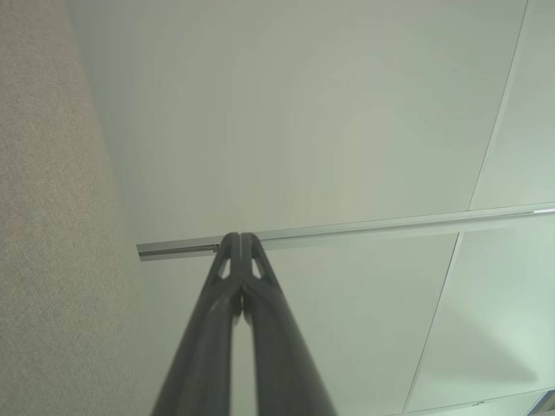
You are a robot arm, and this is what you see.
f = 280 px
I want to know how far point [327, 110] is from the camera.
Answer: Roughly 59.5 centimetres.
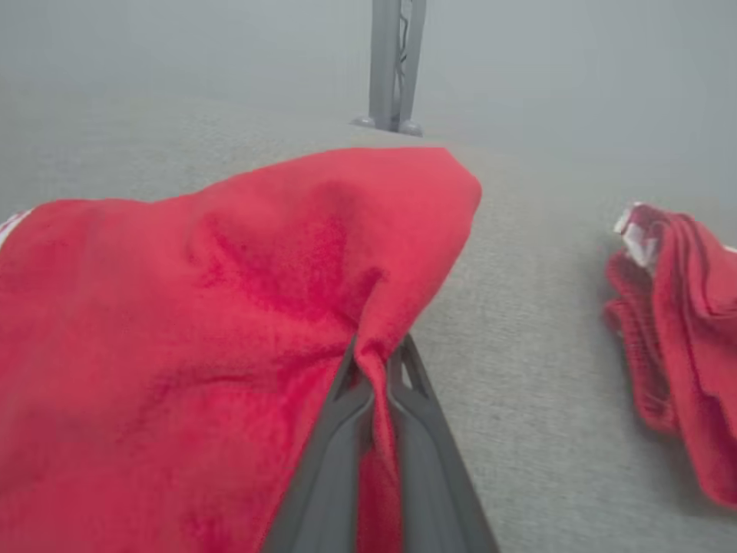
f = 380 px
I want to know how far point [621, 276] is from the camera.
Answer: Roughly 18.7 centimetres.
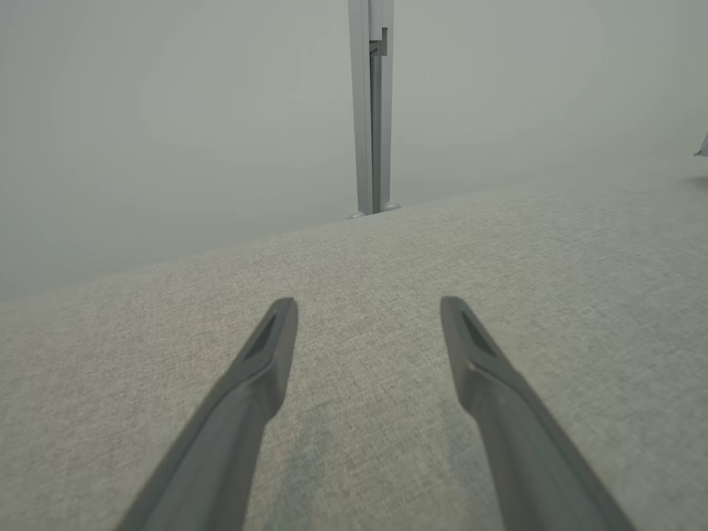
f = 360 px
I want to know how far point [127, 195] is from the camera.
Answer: Roughly 47.7 centimetres.
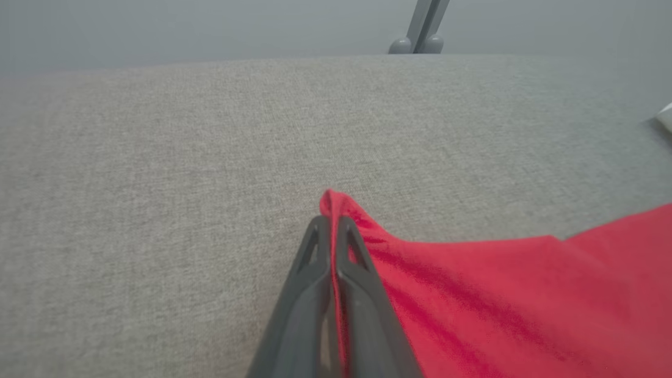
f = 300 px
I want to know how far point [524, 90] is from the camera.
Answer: Roughly 22.8 centimetres.
